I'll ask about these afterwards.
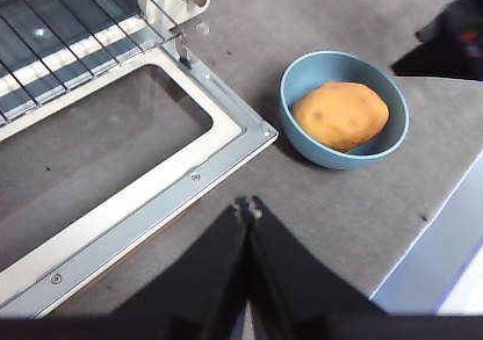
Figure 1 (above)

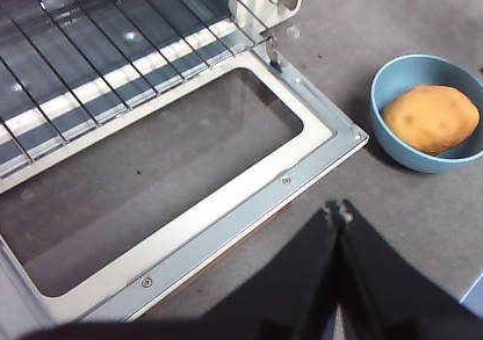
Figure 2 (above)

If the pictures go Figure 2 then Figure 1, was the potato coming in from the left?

no

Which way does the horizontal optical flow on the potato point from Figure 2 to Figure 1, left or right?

left

